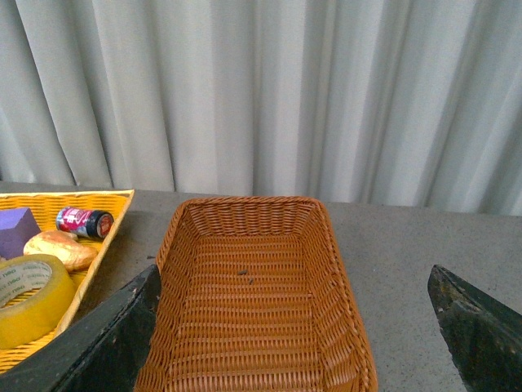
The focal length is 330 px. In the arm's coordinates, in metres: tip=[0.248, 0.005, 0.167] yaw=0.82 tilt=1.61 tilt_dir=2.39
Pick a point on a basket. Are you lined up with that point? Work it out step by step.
Basket: at (258, 314)
Going straight down, the gripper lands: below the image
Gap right in the image ≈ -0.017 m
Gap up in the image ≈ 0.219 m
Image right, in the arm's axes = (cos(yaw), sin(yaw)) = (cos(0.82), sin(0.82)) = (0.682, 0.731)
Image up, in the arm's axes = (-sin(yaw), cos(yaw)) = (-0.731, 0.682)
Move = gap right × image right + gap up × image up = -0.017 × (0.682, 0.731) + 0.219 × (-0.731, 0.682) = (-0.172, 0.137) m
Target = tip + move = (0.248, 0.005) + (-0.172, 0.137) = (0.076, 0.142) m
Distance to move = √((-0.172)² + 0.137²) = 0.220 m
Lined up (within 0.02 m)? 0.220 ≥ 0.02, so no
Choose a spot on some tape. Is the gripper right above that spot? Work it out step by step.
Tape: at (26, 320)
Going straight down, the gripper lands: below the image
Gap right in the image ≈ -0.279 m
Gap up in the image ≈ 0.180 m
Image right, in the arm's axes = (cos(yaw), sin(yaw)) = (cos(0.82), sin(0.82)) = (0.682, 0.731)
Image up, in the arm's axes = (-sin(yaw), cos(yaw)) = (-0.731, 0.682)
Move = gap right × image right + gap up × image up = -0.279 × (0.682, 0.731) + 0.180 × (-0.731, 0.682) = (-0.322, -0.081) m
Target = tip + move = (0.248, 0.005) + (-0.322, -0.081) = (-0.074, -0.076) m
Distance to move = √((-0.322)² + (-0.081)²) = 0.332 m
Lined up (within 0.02 m)? 0.332 ≥ 0.02, so no
